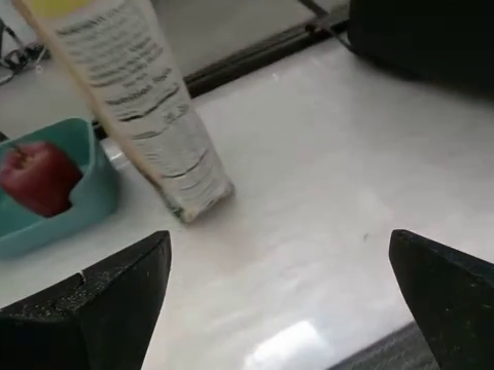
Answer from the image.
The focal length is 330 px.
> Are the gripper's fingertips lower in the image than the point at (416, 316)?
No
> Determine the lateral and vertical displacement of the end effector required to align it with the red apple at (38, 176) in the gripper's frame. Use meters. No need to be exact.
Left 0.19 meters and down 0.03 meters
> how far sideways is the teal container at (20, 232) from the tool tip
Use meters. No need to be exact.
Left 0.21 meters
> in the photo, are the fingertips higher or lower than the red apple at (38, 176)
Lower
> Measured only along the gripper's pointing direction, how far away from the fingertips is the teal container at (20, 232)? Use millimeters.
About 162 millimeters
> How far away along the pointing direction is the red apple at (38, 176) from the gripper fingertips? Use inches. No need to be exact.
About 6 inches
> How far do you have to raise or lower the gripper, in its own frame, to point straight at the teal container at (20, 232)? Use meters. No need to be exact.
Down 0.08 meters
